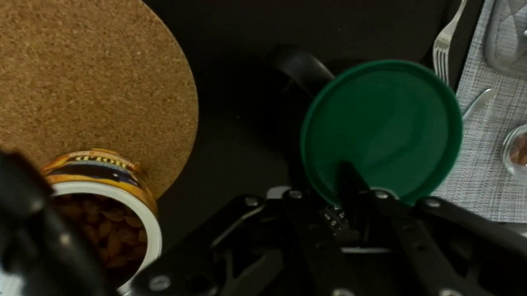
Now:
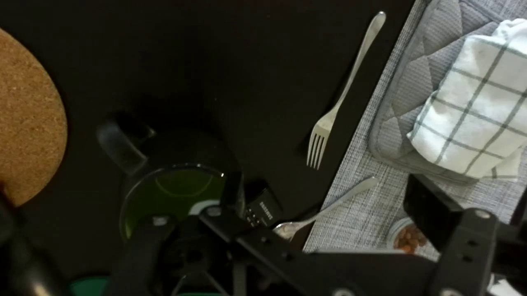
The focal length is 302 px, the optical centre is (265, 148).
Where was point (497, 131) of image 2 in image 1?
out of view
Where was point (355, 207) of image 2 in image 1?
[472, 126]
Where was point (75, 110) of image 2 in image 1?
[201, 70]
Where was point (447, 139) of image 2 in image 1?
out of view
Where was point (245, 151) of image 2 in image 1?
hidden
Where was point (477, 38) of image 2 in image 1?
out of view
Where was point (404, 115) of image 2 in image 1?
[520, 11]
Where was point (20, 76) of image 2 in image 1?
[143, 36]
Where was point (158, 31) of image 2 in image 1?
out of view
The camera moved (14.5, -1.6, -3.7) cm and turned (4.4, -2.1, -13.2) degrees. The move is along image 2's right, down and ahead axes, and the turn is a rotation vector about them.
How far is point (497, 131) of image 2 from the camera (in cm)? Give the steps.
In image 1: out of view, so can't triangulate
Estimated depth ~ 32.6 cm
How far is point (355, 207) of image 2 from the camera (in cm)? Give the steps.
In image 1: (472, 126)
Lens distortion: small
With the camera's turn undone = (472, 126) rotated by (-4.4, 2.1, 13.2) degrees = (486, 199)
Disparity in x = 486 - 355 = 131 px
Pixels from centre = 486 - 265 = 221 px
Depth = (focal length * move right - pixels from centre * move ahead) / disparity = (302 * 14.5 - 221 * (-3.7)) / 131 = (4379 - (-817.7)) / 131 = 5196.7 / 131 = 39.7 cm
